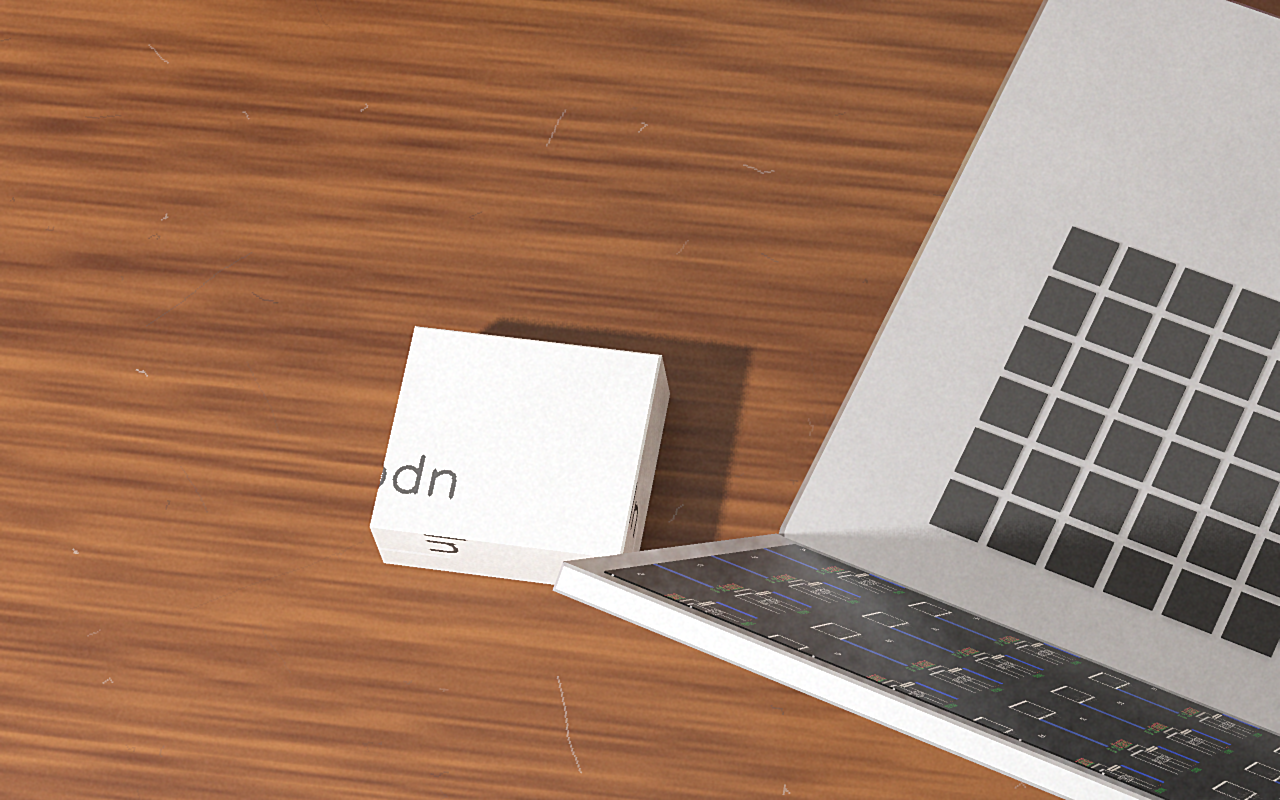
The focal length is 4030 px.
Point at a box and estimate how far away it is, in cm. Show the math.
Pixel: (518, 455)
Edges: (389, 442), (653, 475)
Size in the image = √((653 − 389)² + (475 − 442)²) = 266 px
Physical size ≈ 8.2 cm
Distance from the camera = focal length × physical size / size in the image = 4030 × 8.2 / 266 = 124.2 cm
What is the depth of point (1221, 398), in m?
1.238
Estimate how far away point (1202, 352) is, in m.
1.246
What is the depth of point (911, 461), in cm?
124.0
